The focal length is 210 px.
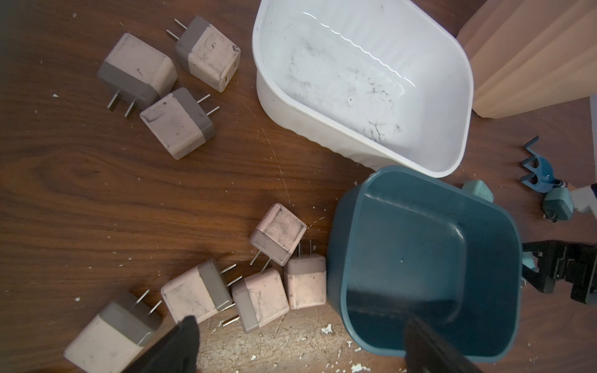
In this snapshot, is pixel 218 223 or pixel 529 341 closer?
pixel 218 223

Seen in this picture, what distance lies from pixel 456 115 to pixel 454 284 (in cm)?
21.4

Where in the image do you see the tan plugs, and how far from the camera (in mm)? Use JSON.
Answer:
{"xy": [260, 300], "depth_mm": 189}

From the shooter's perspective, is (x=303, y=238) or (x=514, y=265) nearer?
(x=303, y=238)

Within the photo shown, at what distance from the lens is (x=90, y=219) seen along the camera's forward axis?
17.4 centimetres

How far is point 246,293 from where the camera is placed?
186 millimetres

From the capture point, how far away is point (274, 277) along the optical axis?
0.642 ft

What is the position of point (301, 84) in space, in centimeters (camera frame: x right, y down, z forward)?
(0.3, -12.5, 24.6)

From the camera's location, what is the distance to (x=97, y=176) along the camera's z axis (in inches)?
6.97

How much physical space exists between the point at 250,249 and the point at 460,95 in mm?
294

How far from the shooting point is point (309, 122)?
0.195m

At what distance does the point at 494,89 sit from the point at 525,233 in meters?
0.270

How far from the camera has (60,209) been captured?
0.550ft

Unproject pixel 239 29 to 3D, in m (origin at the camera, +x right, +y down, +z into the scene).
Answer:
(-0.065, -0.173, 0.230)

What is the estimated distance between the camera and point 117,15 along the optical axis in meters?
0.192

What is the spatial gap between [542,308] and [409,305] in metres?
0.357

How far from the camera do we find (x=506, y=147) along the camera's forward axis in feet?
1.274

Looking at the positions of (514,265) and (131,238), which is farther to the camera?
(514,265)
